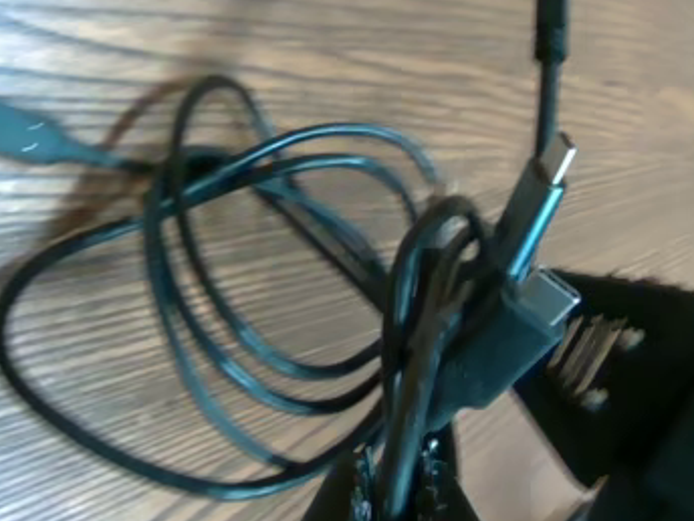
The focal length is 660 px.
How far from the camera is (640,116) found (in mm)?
586

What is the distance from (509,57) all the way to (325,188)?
0.18 metres

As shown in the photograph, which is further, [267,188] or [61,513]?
[267,188]

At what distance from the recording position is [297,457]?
0.974 feet

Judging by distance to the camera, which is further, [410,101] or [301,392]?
[410,101]

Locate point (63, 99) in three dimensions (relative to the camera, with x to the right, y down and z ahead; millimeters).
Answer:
(-85, -49, 206)

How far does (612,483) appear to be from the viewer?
0.550ft

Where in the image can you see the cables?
[241, 297]

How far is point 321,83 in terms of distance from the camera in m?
0.28

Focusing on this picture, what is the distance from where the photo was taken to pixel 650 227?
638 mm

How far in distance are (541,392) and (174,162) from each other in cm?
13.8

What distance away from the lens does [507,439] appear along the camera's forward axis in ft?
1.48

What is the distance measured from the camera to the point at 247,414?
0.27m

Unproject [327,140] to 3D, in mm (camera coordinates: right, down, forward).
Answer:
(-8, -53, 290)

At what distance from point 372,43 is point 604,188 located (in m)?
0.31

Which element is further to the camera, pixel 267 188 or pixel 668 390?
pixel 267 188

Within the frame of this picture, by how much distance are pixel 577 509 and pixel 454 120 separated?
0.39 meters

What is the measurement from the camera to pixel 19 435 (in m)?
0.21
